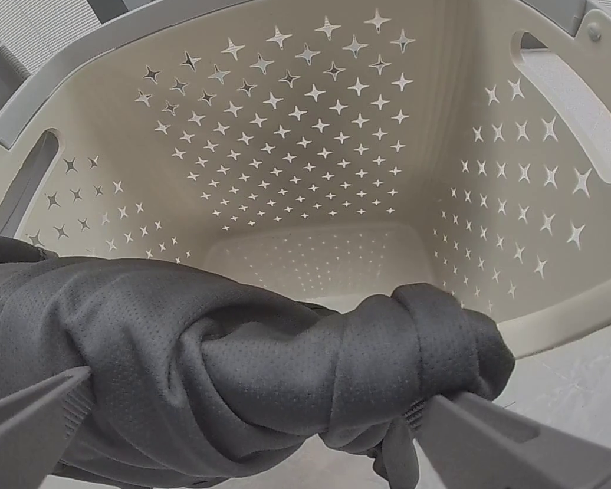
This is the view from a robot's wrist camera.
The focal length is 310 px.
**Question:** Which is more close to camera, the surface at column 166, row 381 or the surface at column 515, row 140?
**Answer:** The surface at column 166, row 381.

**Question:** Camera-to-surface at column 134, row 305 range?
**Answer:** 3.3 inches.

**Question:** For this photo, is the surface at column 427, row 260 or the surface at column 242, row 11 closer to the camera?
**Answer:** The surface at column 242, row 11.

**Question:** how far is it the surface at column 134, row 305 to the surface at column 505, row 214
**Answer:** 10.1 inches.

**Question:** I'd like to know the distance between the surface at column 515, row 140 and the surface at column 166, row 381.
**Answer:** 9.7 inches.

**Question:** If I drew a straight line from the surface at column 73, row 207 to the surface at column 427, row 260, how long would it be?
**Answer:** 16.7 inches.

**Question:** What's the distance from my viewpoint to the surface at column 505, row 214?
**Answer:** 8.9 inches.

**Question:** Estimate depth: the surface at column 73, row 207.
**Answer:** 8.7 inches.

